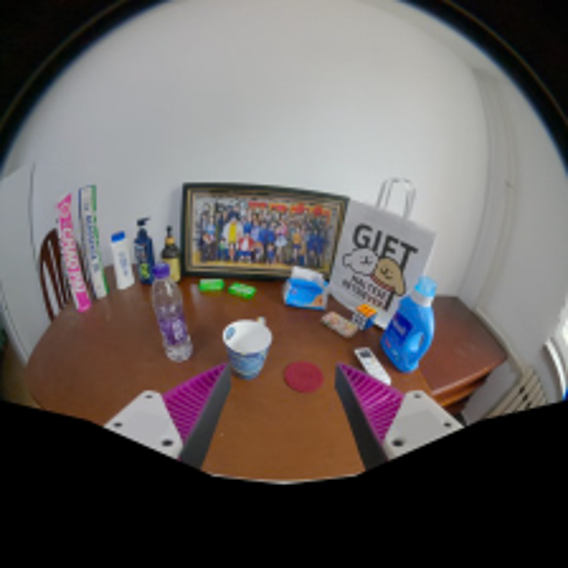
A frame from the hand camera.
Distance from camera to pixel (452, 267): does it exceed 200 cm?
No.
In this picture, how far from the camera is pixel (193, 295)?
68.6 cm.
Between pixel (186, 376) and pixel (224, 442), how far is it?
17.4 cm.
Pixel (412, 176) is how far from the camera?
78.7 cm.
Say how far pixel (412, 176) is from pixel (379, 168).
18.4 cm.
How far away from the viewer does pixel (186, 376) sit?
41.5 cm.
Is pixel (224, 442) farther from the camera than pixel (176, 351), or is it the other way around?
Pixel (176, 351).
